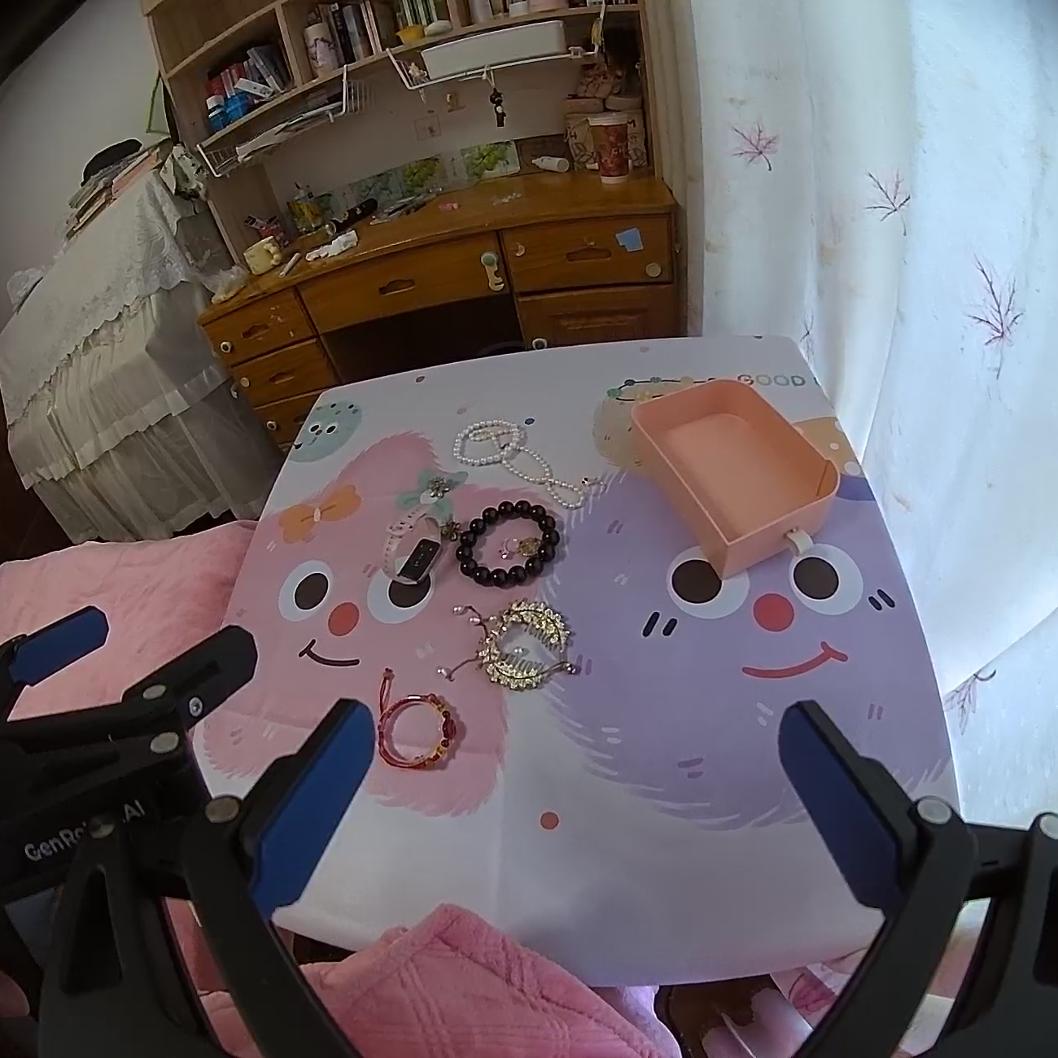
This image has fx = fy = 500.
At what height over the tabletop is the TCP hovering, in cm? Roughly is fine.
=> 22 cm
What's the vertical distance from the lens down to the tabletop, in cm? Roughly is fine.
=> 35 cm
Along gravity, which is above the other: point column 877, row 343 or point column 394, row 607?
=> Point column 877, row 343
